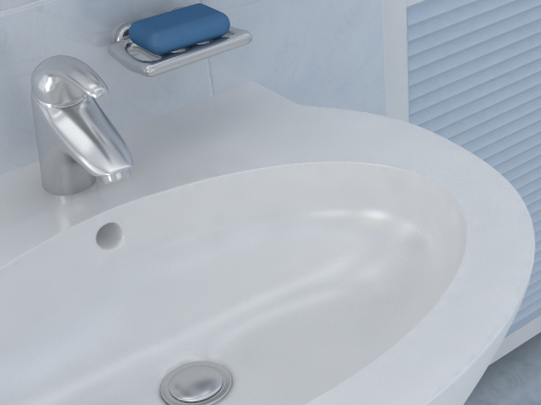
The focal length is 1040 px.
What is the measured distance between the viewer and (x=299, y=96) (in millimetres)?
1240

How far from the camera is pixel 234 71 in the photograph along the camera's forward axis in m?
1.17

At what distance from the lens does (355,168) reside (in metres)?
1.03

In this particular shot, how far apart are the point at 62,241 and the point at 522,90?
36.6 inches

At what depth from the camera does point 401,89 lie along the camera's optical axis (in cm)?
148

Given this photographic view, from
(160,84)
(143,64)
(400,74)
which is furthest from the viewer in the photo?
(400,74)

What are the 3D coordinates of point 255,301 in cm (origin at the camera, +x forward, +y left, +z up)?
(104, 1, -10)

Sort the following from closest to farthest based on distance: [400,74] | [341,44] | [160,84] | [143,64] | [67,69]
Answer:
1. [67,69]
2. [143,64]
3. [160,84]
4. [341,44]
5. [400,74]

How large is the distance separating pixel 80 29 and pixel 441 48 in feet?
2.09

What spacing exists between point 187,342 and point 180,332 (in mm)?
13

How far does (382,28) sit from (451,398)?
64cm

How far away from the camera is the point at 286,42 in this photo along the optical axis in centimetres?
120

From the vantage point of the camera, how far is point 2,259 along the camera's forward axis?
930 millimetres

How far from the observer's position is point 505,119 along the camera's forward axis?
1.65 meters

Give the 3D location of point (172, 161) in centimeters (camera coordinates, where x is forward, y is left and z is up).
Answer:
(104, 10, 4)

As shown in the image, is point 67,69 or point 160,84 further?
point 160,84

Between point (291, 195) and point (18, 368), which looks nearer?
point (18, 368)

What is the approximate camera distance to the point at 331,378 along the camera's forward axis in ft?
3.08

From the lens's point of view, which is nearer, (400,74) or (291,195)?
(291,195)

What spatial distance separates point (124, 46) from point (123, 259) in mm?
212

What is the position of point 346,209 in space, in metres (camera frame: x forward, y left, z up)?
(1.05, -0.08, -0.01)

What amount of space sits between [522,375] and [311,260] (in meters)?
1.04

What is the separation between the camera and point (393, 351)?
773mm
